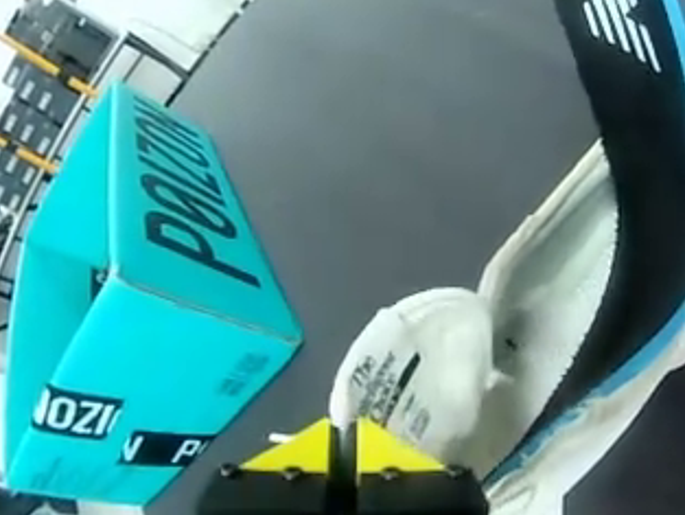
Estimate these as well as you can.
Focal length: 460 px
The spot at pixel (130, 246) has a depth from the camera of 26.7 cm.
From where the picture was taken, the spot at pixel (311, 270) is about 37.0 cm away.
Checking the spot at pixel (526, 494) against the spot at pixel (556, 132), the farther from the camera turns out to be the spot at pixel (556, 132).
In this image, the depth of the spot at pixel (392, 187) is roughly 34.6 cm.
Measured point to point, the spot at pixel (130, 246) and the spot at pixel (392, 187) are 19.4 cm apart.
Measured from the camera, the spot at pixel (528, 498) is 18.0 cm away.
